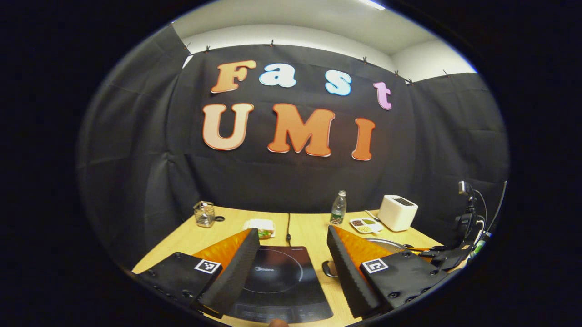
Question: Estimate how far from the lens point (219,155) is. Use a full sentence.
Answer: In camera coordinates, point (219,155) has a depth of 75.9 cm.

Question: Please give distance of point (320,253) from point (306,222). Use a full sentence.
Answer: The estimated distance from point (306,222) to point (320,253) is 24.9 cm.

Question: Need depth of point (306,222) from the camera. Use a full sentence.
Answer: Along the camera's viewing axis, point (306,222) is 66.7 cm out.

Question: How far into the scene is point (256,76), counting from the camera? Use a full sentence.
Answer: From the viewpoint of this photo, point (256,76) is 71.9 cm away.

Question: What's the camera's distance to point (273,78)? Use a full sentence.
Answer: From the lens, point (273,78) is about 73.2 cm away.

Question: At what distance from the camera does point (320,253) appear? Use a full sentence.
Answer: Seen from the camera, point (320,253) lies at a depth of 42.3 cm.

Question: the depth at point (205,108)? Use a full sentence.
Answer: By my estimate, point (205,108) is 71.3 cm from the camera.

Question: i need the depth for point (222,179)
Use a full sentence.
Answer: Point (222,179) sits 77.8 cm from the camera.

